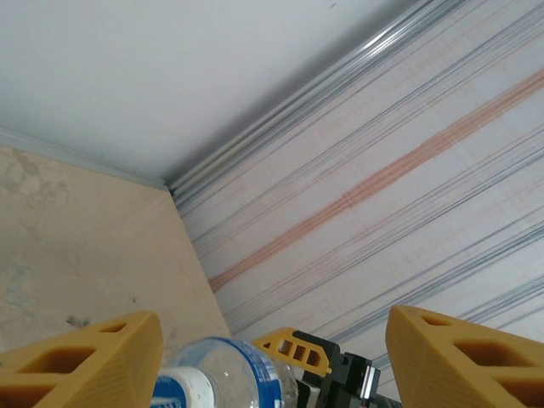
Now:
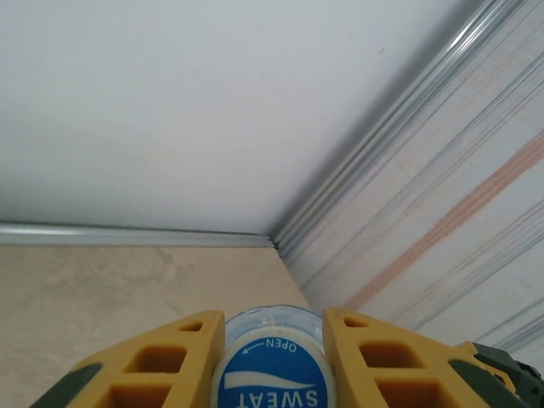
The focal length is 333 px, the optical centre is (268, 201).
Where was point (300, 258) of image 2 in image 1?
[196, 210]
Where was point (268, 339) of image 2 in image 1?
moved
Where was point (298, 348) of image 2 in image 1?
on the gripper
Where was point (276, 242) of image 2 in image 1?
[172, 189]
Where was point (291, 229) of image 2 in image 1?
[193, 177]
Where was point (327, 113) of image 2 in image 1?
[263, 54]
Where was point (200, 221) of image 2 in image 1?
[84, 139]
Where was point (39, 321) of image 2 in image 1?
out of view
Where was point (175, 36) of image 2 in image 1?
out of view
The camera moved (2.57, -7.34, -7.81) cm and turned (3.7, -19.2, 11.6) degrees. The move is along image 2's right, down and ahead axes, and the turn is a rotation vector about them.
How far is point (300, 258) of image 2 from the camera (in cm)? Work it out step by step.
Match in image 1: (196, 210)
Lens distortion: small
With the camera's turn undone = (196, 210) rotated by (-3.7, 19.2, -11.6) degrees = (314, 234)
Parallax in y = 234 - 258 = -24 px
Pixels from centre = 234 - 201 = 33 px
Depth = (focal length * move down - pixels from centre * move ahead) / parallax = (333 * (-7.34) - 33 * (-7.81)) / (-24) = (-2444.22 - (-257.73)) / (-24) = -2186.49 / (-24) = 91.1 cm
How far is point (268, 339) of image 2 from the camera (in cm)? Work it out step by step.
Match in image 1: it moved, so can't triangulate
Depth by eye: about 7.2 cm
